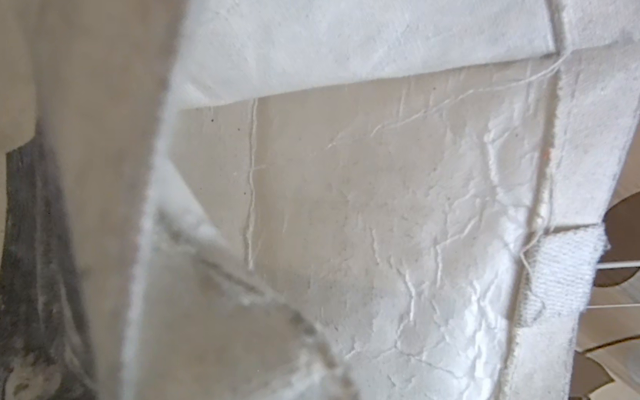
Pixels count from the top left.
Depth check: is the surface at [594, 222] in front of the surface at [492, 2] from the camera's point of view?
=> No.
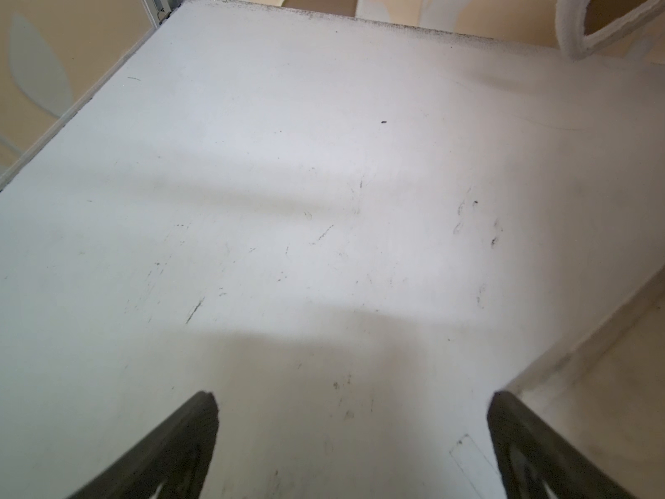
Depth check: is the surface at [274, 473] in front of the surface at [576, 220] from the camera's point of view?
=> Yes.
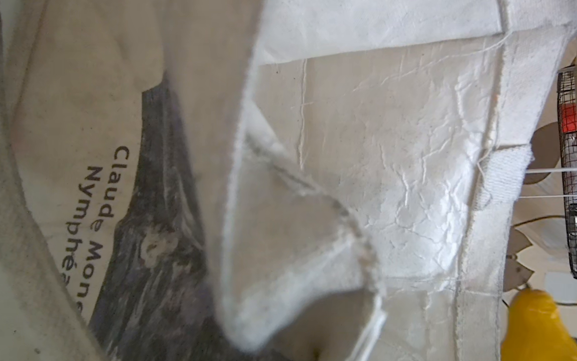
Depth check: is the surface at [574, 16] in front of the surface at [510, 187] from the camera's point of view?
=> Yes.
